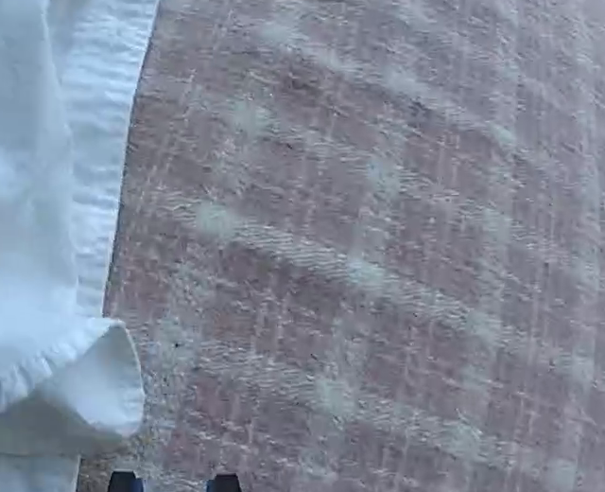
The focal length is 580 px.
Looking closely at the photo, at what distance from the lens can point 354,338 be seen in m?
0.180

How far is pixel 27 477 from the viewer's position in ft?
0.429

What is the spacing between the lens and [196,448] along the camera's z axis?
0.155 meters

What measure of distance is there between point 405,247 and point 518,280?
5.0 cm

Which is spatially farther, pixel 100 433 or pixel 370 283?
pixel 370 283

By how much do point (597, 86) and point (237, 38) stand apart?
7.46 inches

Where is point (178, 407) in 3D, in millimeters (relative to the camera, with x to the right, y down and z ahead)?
(-34, 45, 157)

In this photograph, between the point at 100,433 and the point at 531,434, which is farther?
the point at 531,434

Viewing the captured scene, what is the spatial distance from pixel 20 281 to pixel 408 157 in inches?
5.46

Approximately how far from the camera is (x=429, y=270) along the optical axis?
19.7 centimetres

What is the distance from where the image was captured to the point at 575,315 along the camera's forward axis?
21.5 centimetres

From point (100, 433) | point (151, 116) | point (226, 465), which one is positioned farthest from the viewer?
point (151, 116)

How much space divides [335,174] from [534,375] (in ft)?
0.332

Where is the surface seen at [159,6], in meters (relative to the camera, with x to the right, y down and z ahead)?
(-0.048, -0.090, 0.199)

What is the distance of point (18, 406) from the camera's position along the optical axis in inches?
4.83

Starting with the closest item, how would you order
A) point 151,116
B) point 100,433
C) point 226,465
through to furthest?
point 100,433
point 226,465
point 151,116

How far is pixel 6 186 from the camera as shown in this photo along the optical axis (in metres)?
0.137

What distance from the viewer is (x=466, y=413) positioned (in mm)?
185

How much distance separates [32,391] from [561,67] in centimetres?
27.0

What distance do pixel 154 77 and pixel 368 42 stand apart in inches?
3.41

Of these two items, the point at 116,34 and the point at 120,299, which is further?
the point at 116,34

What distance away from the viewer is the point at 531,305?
0.683 ft

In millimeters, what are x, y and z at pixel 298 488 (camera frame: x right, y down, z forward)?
(1, 70, 160)
